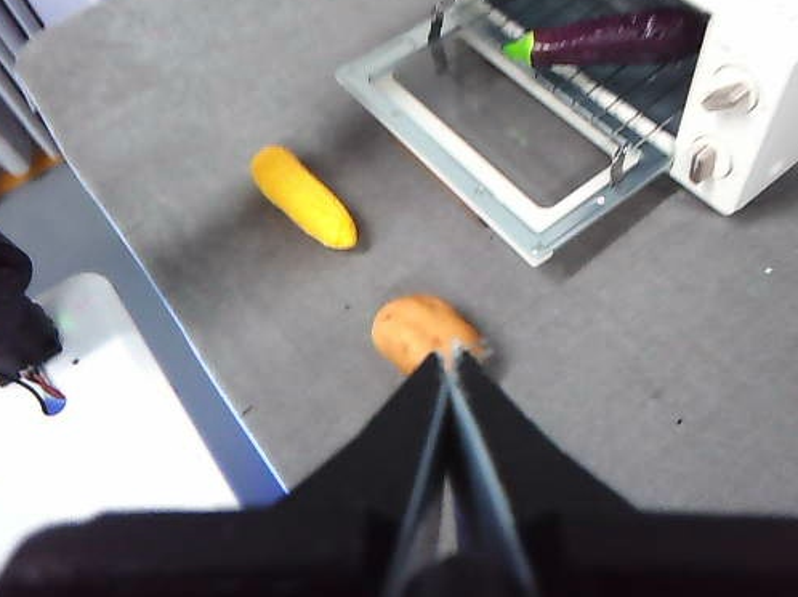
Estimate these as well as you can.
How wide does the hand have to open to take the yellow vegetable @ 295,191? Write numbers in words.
Four centimetres.

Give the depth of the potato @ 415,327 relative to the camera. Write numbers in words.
Fifty-four centimetres.

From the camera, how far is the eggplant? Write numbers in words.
Fifty-nine centimetres.

